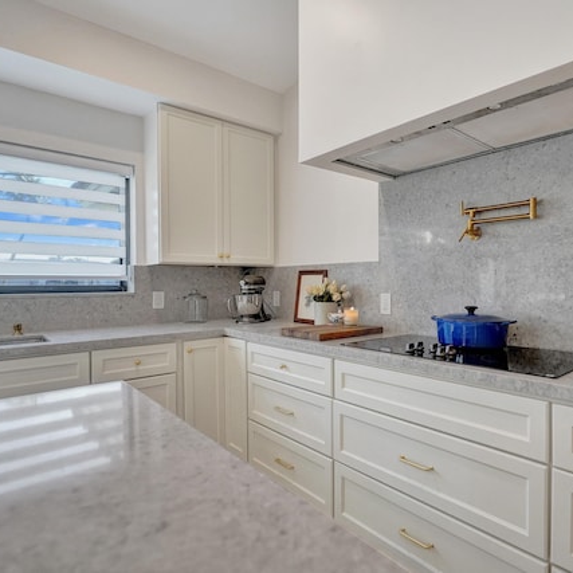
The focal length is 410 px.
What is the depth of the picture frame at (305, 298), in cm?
284.2
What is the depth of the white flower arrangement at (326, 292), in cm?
249.6
